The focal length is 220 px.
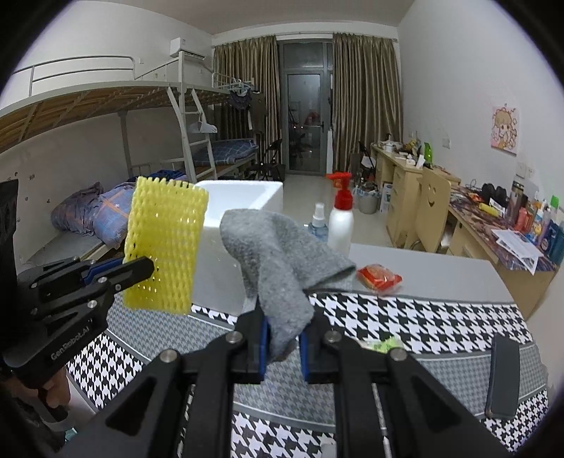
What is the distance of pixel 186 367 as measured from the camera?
64 millimetres

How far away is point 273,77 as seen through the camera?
9.601 feet

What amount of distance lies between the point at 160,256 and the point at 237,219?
0.087 metres

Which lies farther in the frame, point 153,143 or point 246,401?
point 153,143

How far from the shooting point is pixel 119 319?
0.953 ft

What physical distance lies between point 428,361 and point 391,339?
0.266 ft

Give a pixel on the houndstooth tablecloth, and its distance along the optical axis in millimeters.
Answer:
(423,321), 286 millimeters

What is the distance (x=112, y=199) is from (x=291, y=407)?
57.61 inches

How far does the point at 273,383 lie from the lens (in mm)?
225

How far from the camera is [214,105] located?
11.055 ft

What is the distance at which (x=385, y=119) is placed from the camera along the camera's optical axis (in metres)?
2.883

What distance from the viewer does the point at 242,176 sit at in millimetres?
3322

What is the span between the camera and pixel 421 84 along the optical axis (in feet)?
5.908

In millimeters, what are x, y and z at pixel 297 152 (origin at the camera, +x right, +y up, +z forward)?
(281, 1605, 3723)

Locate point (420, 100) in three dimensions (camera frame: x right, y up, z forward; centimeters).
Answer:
(181.8, 184.5, 197.0)

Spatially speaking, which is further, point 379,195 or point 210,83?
point 210,83

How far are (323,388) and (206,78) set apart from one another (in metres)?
4.403

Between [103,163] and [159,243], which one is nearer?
[159,243]
